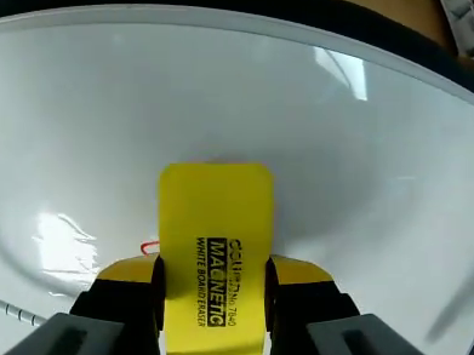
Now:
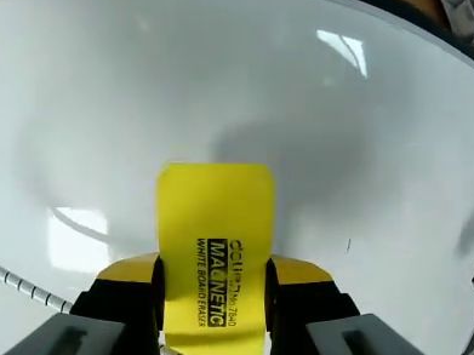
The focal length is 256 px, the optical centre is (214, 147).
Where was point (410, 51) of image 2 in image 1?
[404, 107]
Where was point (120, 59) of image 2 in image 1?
[5, 148]
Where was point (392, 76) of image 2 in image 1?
[369, 154]
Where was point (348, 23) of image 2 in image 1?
[309, 76]
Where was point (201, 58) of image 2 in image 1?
[81, 152]
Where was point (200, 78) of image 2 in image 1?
[79, 179]
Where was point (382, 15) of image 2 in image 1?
[368, 54]
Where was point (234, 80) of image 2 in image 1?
[118, 184]
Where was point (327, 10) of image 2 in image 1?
[278, 57]
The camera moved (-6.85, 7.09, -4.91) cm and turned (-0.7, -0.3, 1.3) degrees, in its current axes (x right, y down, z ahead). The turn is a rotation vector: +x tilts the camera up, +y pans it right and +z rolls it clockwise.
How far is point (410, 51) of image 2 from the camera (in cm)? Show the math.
Match in image 1: (404, 107)
Lens distortion: too large to triangulate
Depth by eye: about 21.1 cm
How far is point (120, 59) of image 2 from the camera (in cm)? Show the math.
Match in image 1: (5, 148)
Lens distortion: too large to triangulate
Depth by eye: about 18.1 cm
